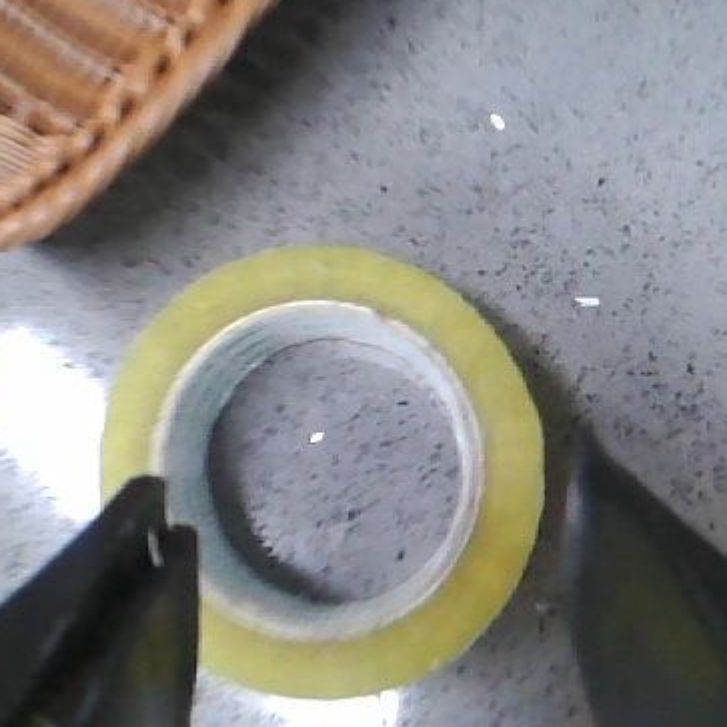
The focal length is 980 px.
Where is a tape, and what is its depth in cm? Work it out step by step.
Position in the image: (283, 643)
Edge pixels: (216, 270), (446, 660)
Span in pixels = √((446 − 216)² + (660 − 270)²) = 453 px
Physical span ≈ 10.9 cm
Distance from the camera = focal length × physical span / span in pixels = 980 × 10.9 / 453 = 23.6 cm
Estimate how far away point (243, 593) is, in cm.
25.0
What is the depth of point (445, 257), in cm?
29.9
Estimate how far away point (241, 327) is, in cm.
24.9
